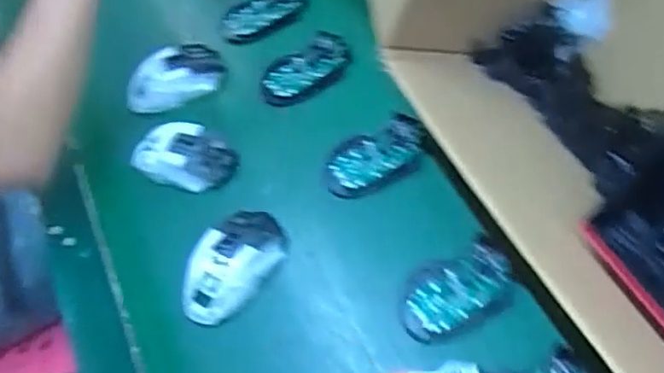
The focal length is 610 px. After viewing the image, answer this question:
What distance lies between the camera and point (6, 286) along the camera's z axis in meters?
0.88

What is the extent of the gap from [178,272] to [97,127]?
0.764 feet

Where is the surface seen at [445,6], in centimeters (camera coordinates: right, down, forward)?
(13.3, -20.9, 68.9)

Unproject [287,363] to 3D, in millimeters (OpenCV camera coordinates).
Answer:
(-38, 161, 573)

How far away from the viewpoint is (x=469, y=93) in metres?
0.60

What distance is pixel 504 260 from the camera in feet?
1.78

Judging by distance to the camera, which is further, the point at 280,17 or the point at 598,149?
the point at 280,17

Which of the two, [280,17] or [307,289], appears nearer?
[307,289]

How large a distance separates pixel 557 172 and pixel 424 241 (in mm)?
144

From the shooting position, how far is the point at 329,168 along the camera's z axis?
657mm

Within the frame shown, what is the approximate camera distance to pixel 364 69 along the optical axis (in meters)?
0.72

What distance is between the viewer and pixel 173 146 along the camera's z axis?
0.69m

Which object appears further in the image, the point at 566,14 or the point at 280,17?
the point at 280,17

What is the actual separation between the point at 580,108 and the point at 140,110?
19.89 inches

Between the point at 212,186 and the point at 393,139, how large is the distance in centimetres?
20.1

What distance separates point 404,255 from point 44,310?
54.8cm

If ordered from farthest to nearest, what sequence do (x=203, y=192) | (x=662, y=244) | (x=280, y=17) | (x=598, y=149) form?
(x=280, y=17), (x=203, y=192), (x=598, y=149), (x=662, y=244)

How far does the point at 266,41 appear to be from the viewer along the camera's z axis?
783 mm

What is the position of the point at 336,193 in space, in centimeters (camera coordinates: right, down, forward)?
(0.7, 0.7, 64.2)

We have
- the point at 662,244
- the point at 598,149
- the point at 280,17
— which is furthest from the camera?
the point at 280,17

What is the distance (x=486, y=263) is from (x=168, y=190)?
0.35 meters

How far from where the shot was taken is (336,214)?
0.63m

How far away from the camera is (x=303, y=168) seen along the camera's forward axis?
676 mm
